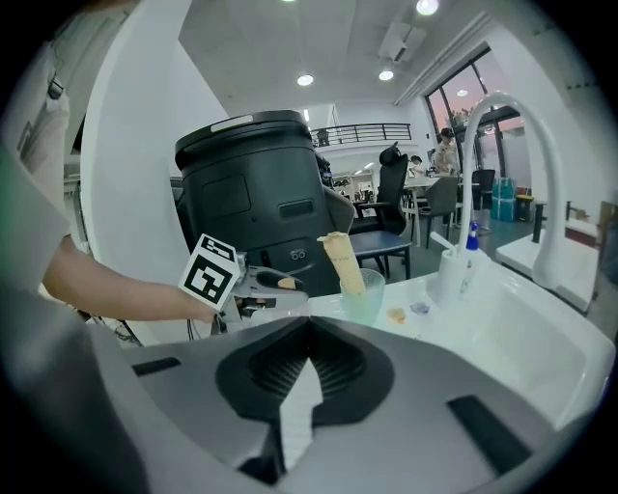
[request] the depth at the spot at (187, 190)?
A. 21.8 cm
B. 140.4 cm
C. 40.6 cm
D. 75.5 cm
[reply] C. 40.6 cm
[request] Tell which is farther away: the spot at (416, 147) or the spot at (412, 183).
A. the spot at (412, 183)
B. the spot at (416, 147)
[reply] B. the spot at (416, 147)
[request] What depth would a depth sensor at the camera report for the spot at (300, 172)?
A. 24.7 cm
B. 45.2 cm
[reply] B. 45.2 cm
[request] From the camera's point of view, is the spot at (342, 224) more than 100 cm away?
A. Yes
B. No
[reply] B. No
